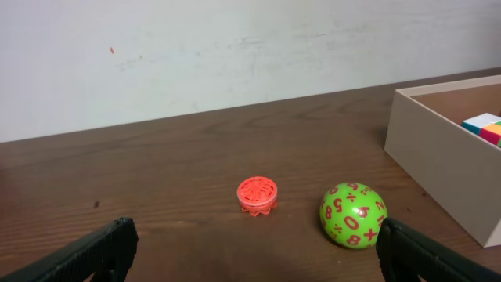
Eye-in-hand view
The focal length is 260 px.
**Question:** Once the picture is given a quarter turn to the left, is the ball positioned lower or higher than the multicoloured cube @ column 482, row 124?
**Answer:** lower

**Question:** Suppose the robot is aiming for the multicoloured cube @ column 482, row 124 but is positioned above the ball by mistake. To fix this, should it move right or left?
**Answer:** right

